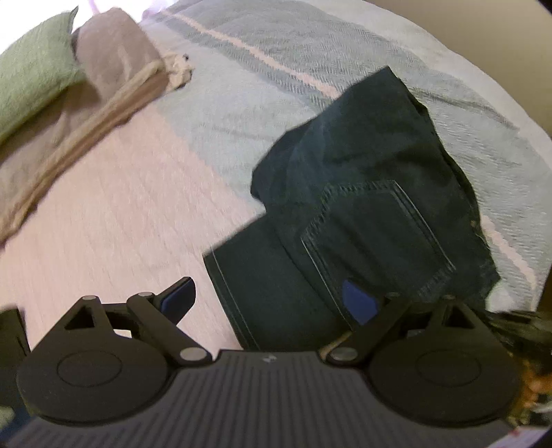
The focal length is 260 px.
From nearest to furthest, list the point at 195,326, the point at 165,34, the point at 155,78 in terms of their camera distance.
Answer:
the point at 195,326
the point at 155,78
the point at 165,34

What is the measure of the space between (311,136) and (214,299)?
0.25m

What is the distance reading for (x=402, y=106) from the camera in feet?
0.74

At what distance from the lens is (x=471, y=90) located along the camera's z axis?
1.318 feet

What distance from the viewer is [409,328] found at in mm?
83

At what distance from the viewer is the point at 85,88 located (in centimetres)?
35.9

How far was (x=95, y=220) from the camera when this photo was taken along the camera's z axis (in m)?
0.39

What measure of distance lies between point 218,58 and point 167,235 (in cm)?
45.1

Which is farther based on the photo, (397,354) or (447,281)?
(447,281)

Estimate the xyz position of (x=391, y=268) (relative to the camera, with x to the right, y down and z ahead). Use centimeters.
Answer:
(12.7, 4.3, 25.4)

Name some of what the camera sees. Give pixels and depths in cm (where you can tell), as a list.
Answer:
- green pillow (31,76)
- pink quilt (104,224): 38.2 cm
- beige pillow (114,69): 38.3 cm

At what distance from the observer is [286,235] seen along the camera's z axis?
307 millimetres

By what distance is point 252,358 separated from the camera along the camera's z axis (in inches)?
2.45

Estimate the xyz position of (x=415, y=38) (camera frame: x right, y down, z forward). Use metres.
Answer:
(0.398, -0.538, 0.489)

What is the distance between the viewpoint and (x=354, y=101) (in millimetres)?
254

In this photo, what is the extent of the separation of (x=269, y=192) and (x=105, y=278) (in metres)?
0.30

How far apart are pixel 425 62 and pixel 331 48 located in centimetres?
23.7

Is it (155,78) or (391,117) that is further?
(155,78)
